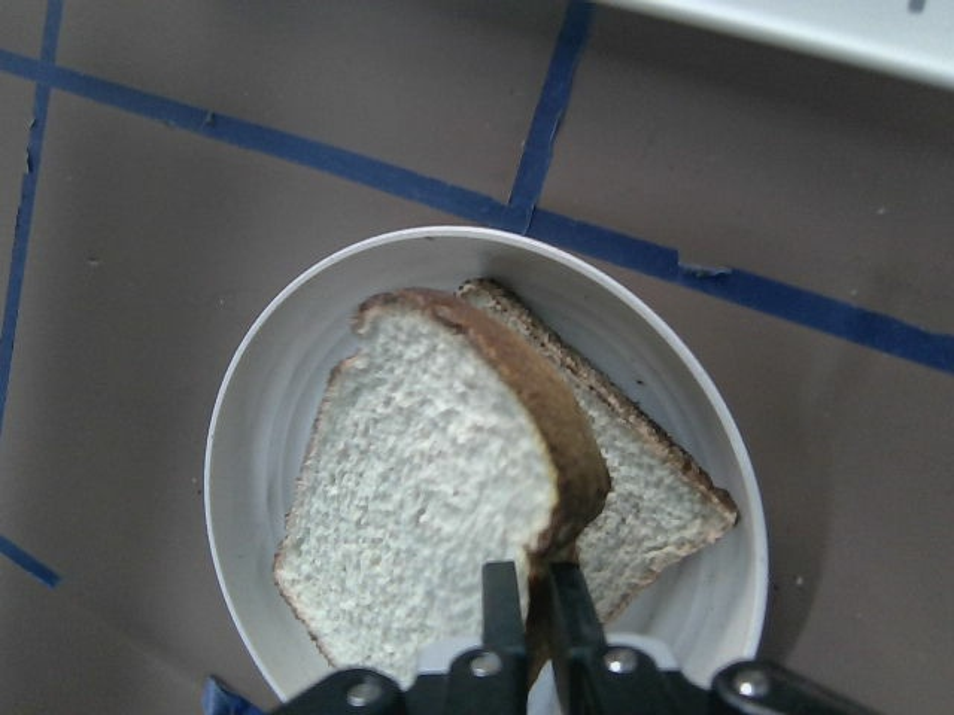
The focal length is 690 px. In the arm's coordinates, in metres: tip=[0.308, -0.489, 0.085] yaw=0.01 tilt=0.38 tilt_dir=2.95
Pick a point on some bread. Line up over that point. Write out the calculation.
Bread: pixel (434, 522)
Spot straight below the gripper: (540, 602)
Offset right in the image ≈ -0.035 m
Offset up in the image ≈ 0.012 m
Image right, in the arm's axes = (cos(yaw), sin(yaw)) = (cos(0.01), sin(0.01)) = (1.000, 0.010)
Image up, in the arm's axes = (-sin(yaw), cos(yaw)) = (-0.010, 1.000)
Move = offset right × image right + offset up × image up = -0.035 × (1.000, 0.010) + 0.012 × (-0.010, 1.000) = (-0.035, 0.012) m
Goal = tip + move = (0.308, -0.489) + (-0.035, 0.012) = (0.273, -0.477) m
Length of the move = √((-0.035)² + 0.012²) = 0.037 m
Lined up before the move (within 0.02 m)? 0.037 ≥ 0.02, so no
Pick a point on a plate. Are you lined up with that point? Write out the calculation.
Plate: pixel (246, 449)
Spot straight below the gripper: (540, 602)
Offset right in the image ≈ -0.136 m
Offset up in the image ≈ 0.022 m
Image right, in the arm's axes = (cos(yaw), sin(yaw)) = (cos(0.01), sin(0.01)) = (1.000, 0.010)
Image up, in the arm's axes = (-sin(yaw), cos(yaw)) = (-0.010, 1.000)
Move = offset right × image right + offset up × image up = -0.136 × (1.000, 0.010) + 0.022 × (-0.010, 1.000) = (-0.136, 0.021) m
Goal = tip + move = (0.308, -0.489) + (-0.136, 0.021) = (0.172, -0.468) m
Length of the move = √((-0.136)² + 0.021²) = 0.138 m
Lined up (within 0.02 m)? 0.138 ≥ 0.02, so no
